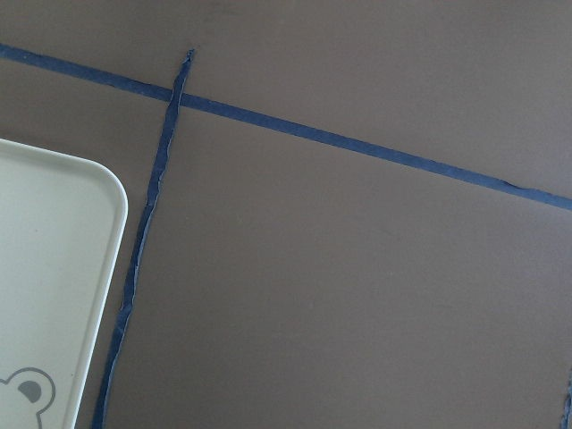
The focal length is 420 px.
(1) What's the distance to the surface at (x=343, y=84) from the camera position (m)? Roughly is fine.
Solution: 0.34 meters
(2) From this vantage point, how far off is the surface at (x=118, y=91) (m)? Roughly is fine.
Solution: 0.31 meters
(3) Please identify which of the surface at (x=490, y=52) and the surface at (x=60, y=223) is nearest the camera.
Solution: the surface at (x=60, y=223)
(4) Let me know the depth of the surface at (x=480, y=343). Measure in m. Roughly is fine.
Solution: 0.37 meters
